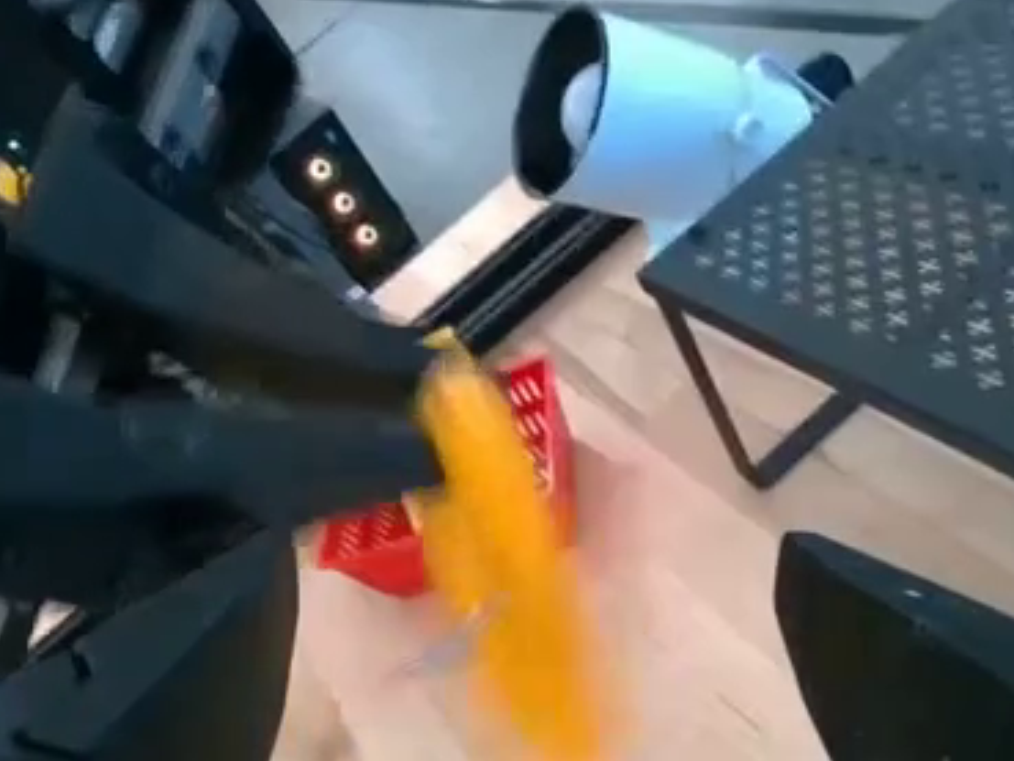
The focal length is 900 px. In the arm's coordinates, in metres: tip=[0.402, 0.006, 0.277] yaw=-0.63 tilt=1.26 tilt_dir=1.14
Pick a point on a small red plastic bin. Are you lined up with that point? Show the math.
Small red plastic bin: at (372, 548)
Where the gripper would land if lowered straight down: below the image
Error right in the image ~ -0.213 m
Error up in the image ~ 0.267 m
Image right, in the arm's axes = (cos(yaw), sin(yaw)) = (cos(-0.63), sin(-0.63)) = (0.808, -0.589)
Image up, in the arm's axes = (-sin(yaw), cos(yaw)) = (0.589, 0.808)
Move = error right * image right + error up * image up = -0.213 * (0.808, -0.589) + 0.267 * (0.589, 0.808) = (-0.015, 0.341) m
Target = tip + move = (0.402, 0.006) + (-0.015, 0.341) = (0.387, 0.347) m
Length of the move = sqrt((-0.015)**2 + 0.341**2) = 0.341 m
Lined up (within 0.02 m)? 0.341 >= 0.02, so no
